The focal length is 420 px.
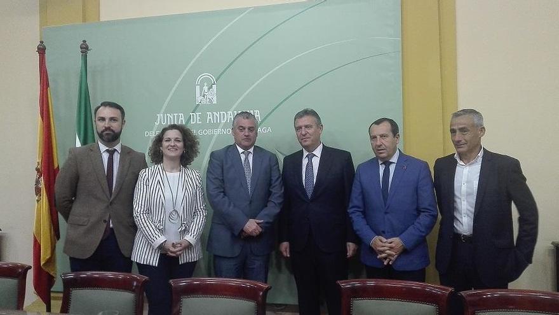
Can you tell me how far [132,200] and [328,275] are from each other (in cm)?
142

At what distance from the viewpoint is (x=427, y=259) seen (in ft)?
8.50

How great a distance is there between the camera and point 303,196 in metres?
2.84

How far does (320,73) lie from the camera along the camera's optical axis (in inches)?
132

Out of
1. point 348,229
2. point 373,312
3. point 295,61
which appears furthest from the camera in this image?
point 295,61

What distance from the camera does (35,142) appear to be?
402cm

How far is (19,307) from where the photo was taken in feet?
6.56

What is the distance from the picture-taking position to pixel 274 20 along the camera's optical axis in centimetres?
347

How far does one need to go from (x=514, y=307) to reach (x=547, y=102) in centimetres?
208

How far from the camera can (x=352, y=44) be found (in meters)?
3.32

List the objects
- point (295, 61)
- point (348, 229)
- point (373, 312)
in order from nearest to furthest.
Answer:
point (373, 312) → point (348, 229) → point (295, 61)

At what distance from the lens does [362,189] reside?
2.70 m

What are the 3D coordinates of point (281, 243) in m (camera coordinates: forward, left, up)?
(2.99, -0.02, -0.62)

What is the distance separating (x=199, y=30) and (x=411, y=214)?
2340 millimetres

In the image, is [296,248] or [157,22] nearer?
[296,248]

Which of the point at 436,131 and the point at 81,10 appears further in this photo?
the point at 81,10

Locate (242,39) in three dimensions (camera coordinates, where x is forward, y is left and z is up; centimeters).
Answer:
(354, 32, 100)

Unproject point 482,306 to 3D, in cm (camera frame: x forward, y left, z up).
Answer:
(166, -81, -59)

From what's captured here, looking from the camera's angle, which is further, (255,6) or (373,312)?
(255,6)

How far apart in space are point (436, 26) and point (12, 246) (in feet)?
14.2

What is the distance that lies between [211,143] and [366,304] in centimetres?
219

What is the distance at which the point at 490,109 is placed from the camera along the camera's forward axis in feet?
10.5

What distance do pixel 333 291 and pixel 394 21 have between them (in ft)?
6.82
